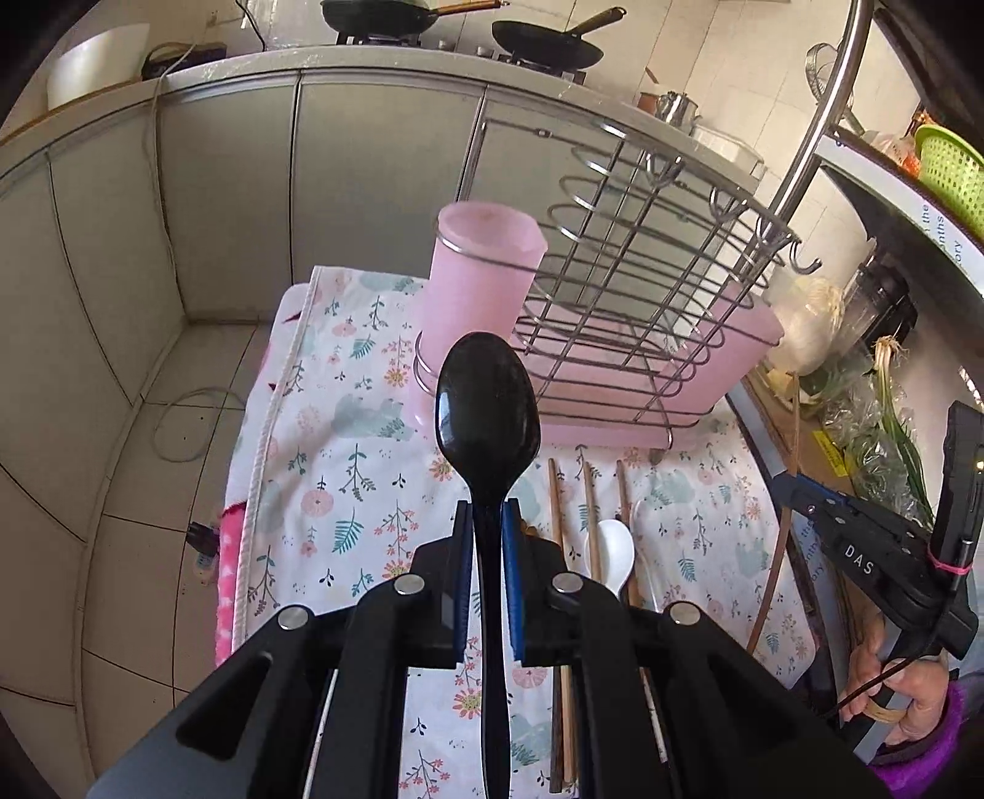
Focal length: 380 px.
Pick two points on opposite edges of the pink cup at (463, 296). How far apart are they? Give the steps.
Real size ≈ 5.6 cm
Endpoints: (426, 286), (520, 313)
Size in pixels = √((520 - 426)² + (313 - 286)²) = 98 px
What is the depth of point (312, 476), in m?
0.244
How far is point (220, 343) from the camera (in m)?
0.871
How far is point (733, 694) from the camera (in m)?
0.043
